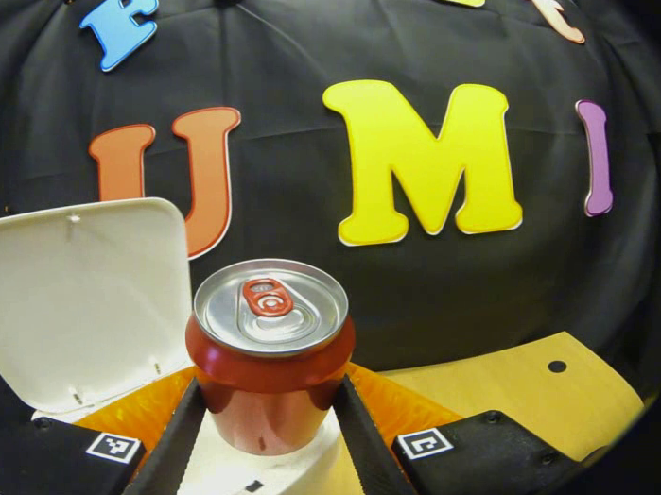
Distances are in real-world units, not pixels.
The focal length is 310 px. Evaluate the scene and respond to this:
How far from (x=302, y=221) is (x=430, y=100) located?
13.02 inches

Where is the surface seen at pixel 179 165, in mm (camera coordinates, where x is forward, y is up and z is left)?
(449, 160, 252)

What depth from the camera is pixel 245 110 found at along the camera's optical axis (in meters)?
0.442

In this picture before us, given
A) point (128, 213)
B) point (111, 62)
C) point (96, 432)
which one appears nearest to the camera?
point (96, 432)

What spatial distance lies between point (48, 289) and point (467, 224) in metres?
0.558

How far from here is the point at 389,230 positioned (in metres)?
0.484

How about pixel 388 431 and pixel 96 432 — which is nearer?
pixel 96 432

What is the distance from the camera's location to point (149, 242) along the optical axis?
0.662 ft

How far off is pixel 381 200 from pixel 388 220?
0.037 metres

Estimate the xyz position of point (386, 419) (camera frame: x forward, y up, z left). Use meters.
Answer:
(0.092, -0.070, -0.023)

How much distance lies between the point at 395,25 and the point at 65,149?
0.731 m

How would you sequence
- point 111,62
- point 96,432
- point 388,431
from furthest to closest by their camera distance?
point 111,62, point 388,431, point 96,432

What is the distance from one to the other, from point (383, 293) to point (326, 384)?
0.419m

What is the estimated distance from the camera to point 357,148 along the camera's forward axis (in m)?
0.457

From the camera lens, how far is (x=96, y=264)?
16.5cm

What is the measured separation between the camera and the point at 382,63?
43.7 centimetres

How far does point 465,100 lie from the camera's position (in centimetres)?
44.6

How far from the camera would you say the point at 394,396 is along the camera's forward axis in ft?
0.359

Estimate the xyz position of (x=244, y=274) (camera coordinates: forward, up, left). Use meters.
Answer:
(0.113, -0.012, 0.033)

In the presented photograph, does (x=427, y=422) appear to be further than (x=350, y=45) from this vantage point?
No

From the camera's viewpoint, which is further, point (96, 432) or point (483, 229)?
point (483, 229)

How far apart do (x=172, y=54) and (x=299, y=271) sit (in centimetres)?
59.8

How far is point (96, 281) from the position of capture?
16.7 cm
